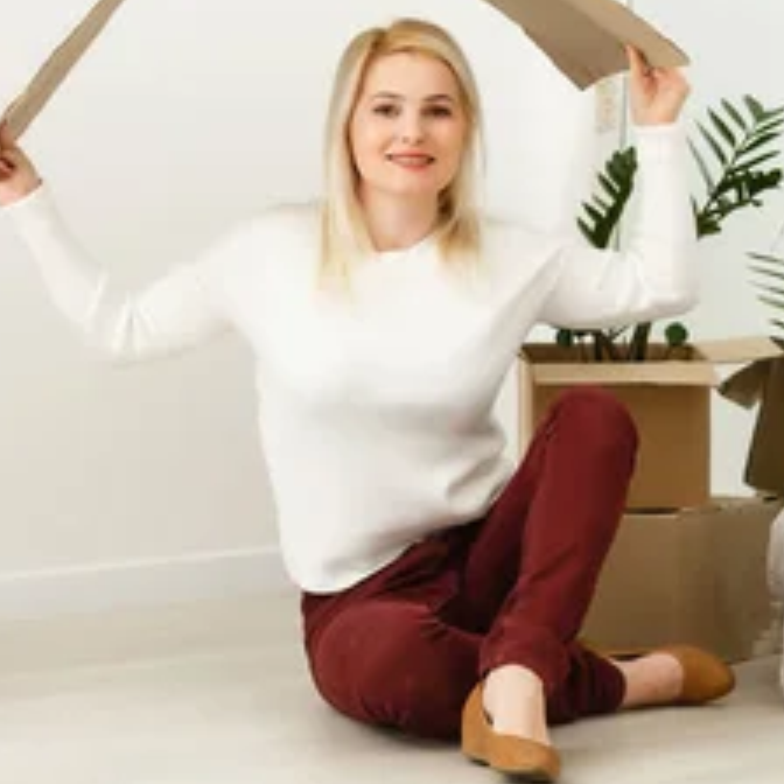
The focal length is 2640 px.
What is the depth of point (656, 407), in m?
3.555
